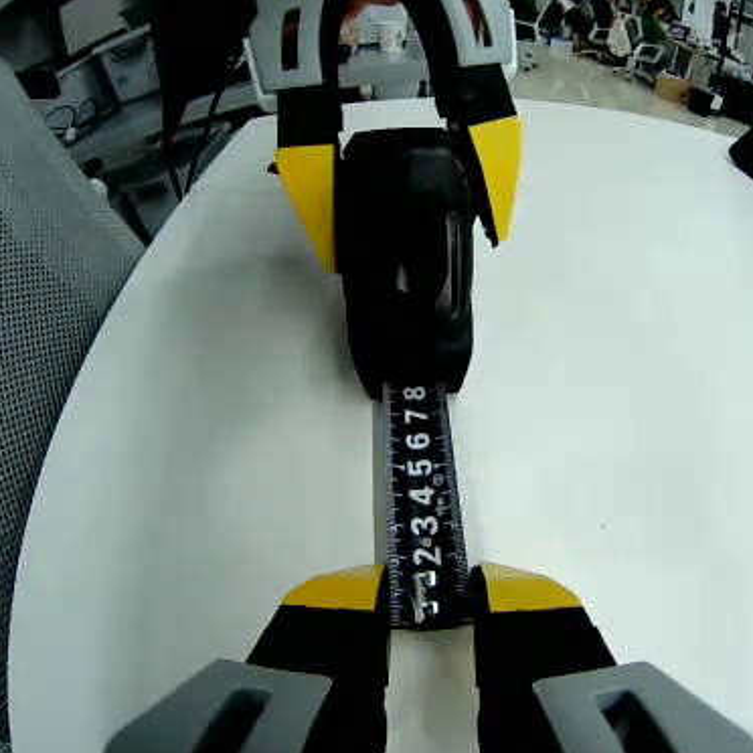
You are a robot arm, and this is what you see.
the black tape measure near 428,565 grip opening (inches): 0.9
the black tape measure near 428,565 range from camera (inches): 4.6
